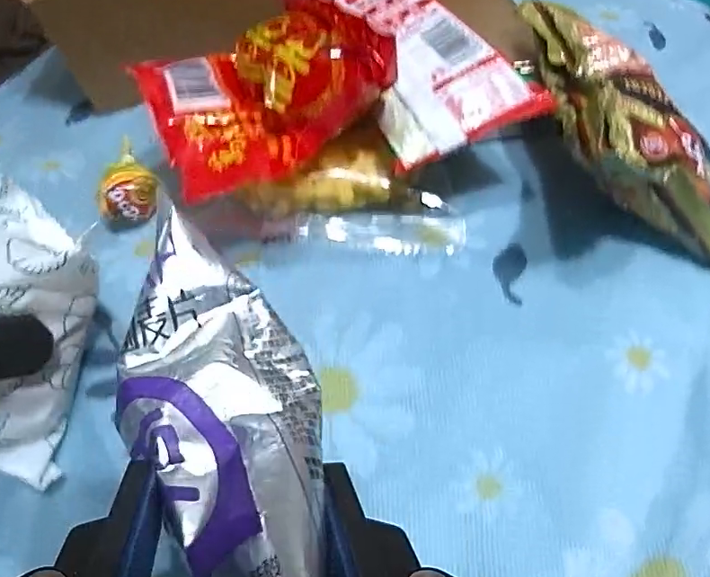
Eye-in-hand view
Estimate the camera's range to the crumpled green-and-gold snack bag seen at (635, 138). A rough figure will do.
It's roughly 14cm from the lens.
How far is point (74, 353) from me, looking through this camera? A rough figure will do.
Depth: 16cm.
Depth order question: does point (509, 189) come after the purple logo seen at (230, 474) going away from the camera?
yes
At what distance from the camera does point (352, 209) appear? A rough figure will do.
About 20cm from the camera.
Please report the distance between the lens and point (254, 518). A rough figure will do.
Estimated at 10cm.
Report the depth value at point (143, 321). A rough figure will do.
Close to 12cm.
